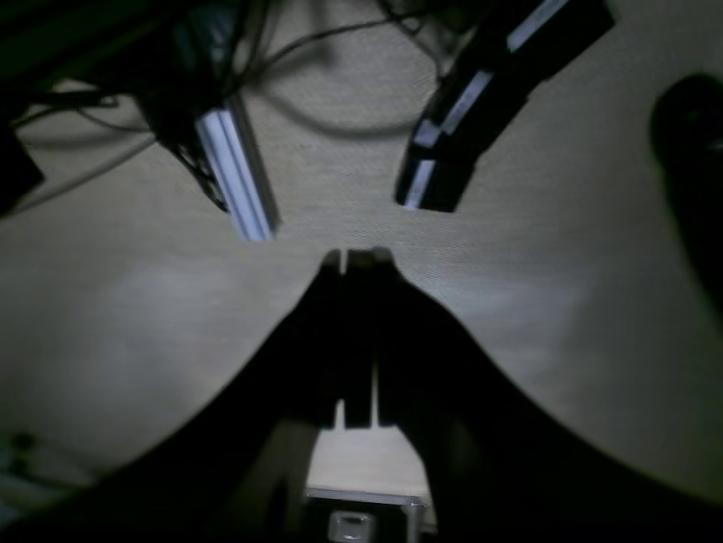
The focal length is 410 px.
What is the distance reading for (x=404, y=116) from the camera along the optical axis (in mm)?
475

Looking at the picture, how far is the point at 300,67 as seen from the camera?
0.453 metres

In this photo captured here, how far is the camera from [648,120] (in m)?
0.442

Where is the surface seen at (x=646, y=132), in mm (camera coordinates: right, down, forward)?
(316, -154, 450)

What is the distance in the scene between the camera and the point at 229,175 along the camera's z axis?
51.5 cm

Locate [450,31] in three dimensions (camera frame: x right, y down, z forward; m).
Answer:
(0.090, -0.243, 0.415)

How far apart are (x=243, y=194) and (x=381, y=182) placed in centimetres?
17.6

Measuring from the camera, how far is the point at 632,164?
472mm

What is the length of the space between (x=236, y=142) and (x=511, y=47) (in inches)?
12.33

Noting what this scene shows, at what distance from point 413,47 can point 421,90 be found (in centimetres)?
4.5

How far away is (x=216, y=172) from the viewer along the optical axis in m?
0.513

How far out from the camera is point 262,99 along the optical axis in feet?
1.568

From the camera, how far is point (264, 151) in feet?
1.702

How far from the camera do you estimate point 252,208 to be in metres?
0.545

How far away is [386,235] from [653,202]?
0.333 m

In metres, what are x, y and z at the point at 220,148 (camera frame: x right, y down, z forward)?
(-0.168, -0.146, 0.494)
